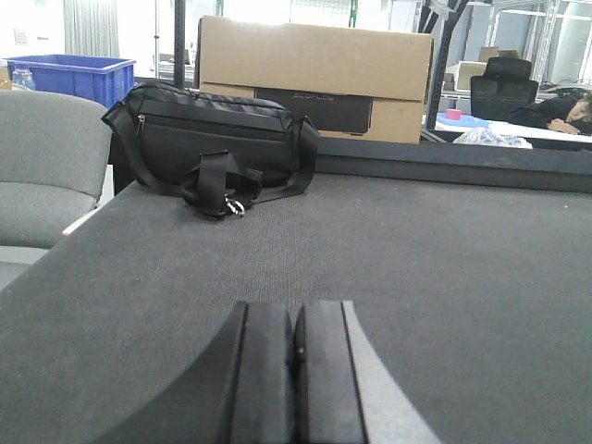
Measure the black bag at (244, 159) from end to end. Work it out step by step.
True size ≈ 32.1 cm
Opposite edges: (120, 138), (313, 171)
Size in the image = √((313 - 120)² + (171 - 138)²) = 196 px
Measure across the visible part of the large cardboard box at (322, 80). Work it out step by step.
True size ≈ 44.5 cm
Opposite edges: (198, 70), (425, 89)
Size in the image = √((425 - 198)² + (89 - 70)²) = 228 px
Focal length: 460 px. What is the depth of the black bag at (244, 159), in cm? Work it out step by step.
Depth = focal length · true size / size in the image = 460 · 32.1 / 196 = 75.3 cm
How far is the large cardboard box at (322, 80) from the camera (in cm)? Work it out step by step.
Depth = focal length · true size / size in the image = 460 · 44.5 / 228 = 89.8 cm
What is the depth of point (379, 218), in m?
0.693
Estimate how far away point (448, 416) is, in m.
0.320
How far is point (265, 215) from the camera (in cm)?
66.6
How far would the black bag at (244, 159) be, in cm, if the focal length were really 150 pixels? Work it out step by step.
Depth = focal length · true size / size in the image = 150 · 32.1 / 196 = 24.6 cm
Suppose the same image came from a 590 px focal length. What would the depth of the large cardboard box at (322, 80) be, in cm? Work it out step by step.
Depth = focal length · true size / size in the image = 590 · 44.5 / 228 = 115.2 cm
